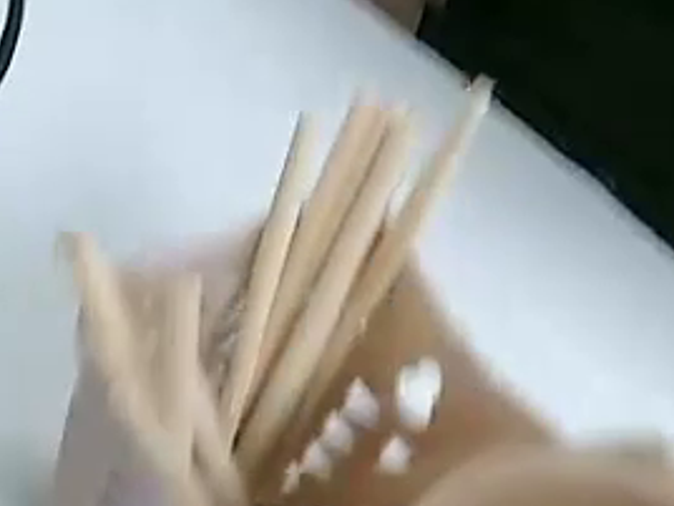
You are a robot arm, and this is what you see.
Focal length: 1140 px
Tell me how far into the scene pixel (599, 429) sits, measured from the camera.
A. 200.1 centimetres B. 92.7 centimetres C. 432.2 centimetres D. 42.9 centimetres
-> D
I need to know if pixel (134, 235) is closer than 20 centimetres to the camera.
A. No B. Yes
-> A
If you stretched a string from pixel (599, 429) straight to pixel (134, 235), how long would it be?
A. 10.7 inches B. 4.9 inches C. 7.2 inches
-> C
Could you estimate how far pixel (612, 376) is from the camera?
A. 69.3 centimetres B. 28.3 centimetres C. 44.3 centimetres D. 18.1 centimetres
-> C
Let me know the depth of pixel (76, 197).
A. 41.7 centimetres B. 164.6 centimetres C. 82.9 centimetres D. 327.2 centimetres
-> A
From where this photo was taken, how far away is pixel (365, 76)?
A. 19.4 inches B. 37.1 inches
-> A
